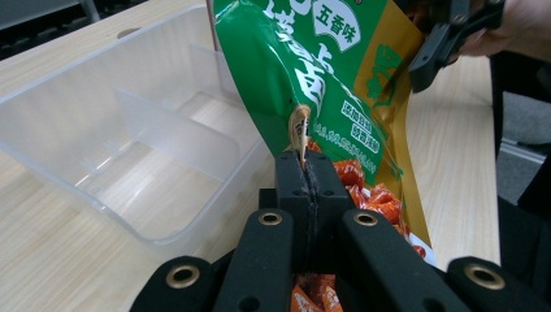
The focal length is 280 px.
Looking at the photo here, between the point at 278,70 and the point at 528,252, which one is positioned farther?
the point at 528,252

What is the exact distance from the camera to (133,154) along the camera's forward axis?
27.4 centimetres

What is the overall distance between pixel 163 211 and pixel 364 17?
207 millimetres

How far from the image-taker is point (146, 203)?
0.240 m

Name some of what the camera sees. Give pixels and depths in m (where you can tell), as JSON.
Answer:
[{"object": "bench", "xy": [40, 260], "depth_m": 0.204}, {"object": "clear plastic tray", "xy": [98, 124]}, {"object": "green snack bag", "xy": [306, 72], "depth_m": 0.127}]

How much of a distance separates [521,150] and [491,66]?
112.4 centimetres

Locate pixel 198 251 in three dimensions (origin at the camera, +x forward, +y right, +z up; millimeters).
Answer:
(216, -59, -73)

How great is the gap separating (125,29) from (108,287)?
415 millimetres

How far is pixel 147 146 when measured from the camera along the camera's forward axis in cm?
28.1

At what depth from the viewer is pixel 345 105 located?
0.492ft

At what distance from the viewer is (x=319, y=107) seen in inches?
5.12

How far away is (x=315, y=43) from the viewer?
15.8 cm

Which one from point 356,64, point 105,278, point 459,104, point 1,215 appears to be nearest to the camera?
point 356,64

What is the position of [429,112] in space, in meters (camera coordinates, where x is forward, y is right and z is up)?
(0.347, 0.190, 0.054)

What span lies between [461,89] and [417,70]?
274 mm

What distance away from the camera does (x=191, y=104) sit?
1.085 feet

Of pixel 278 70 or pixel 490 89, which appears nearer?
pixel 278 70

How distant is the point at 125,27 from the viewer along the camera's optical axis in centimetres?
45.6
